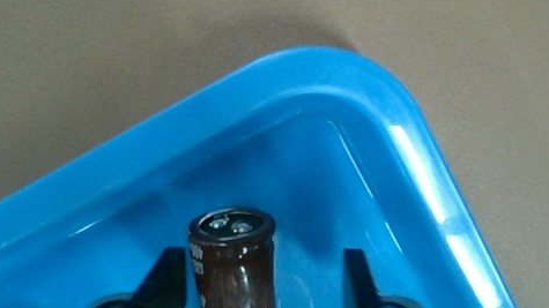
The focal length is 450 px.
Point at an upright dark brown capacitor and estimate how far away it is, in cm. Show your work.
Position in the image: (235, 297)
Endpoints: (199, 300), (275, 297)
Size in pixels = √((275 - 199)² + (300 - 297)²) = 76 px
True size ≈ 2.4 cm
Distance from the camera = focal length × true size / size in pixels = 450 × 2.4 / 76 = 14.2 cm
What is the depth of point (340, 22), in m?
0.156
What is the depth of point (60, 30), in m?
0.154
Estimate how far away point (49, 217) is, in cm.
13.1
